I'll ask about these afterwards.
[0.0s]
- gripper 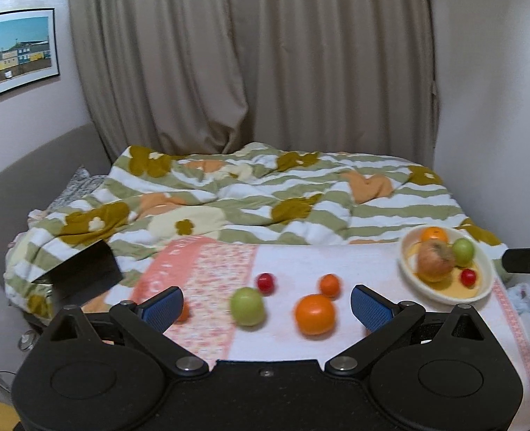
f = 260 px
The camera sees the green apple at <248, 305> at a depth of 33.2 centimeters.
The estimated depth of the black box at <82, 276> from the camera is 73.1 centimeters.
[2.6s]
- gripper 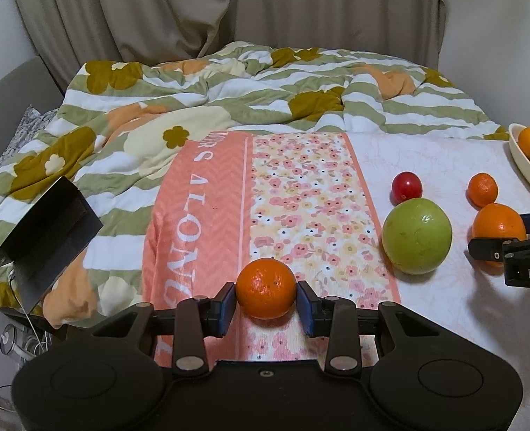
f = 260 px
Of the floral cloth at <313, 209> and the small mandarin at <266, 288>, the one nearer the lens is the small mandarin.
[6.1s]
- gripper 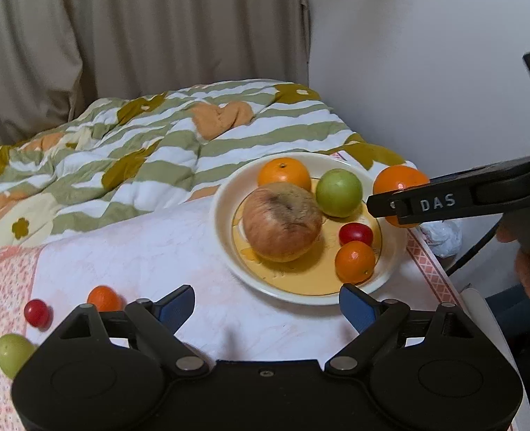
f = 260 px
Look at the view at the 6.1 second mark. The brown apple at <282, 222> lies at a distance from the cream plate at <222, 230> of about 7.3 centimeters.
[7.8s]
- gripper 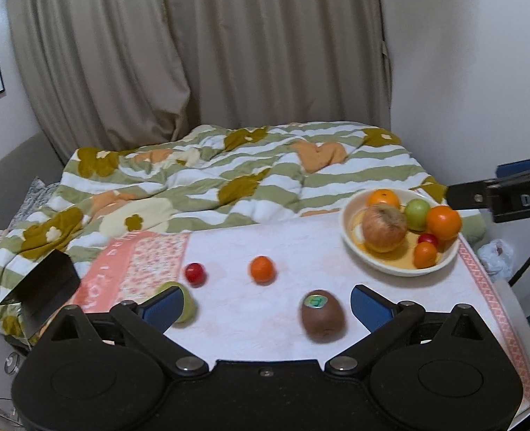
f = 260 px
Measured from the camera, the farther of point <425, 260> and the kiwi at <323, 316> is point <425, 260>.
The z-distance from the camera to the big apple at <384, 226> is 32.1 centimeters.
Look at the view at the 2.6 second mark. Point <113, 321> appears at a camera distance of 8.0 centimeters.
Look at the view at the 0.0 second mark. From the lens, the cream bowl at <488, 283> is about 31.3 centimeters away.
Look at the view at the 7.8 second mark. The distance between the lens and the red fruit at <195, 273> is 35.9 centimeters.
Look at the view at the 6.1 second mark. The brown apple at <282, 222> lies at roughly 20.4 centimeters from the camera.
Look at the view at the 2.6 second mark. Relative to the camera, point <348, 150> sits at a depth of 26.7 centimeters.
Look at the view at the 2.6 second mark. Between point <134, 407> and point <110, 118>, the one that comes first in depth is point <134, 407>.
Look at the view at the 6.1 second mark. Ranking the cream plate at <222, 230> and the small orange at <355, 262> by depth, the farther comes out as the cream plate.
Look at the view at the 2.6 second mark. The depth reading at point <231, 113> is 63.7 centimeters.
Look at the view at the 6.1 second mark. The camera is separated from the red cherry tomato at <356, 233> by 23.9 centimeters.
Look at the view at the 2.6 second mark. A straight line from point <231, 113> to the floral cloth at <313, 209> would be 50.7 centimeters long.
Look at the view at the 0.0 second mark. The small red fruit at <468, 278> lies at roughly 33.1 centimeters from the camera.
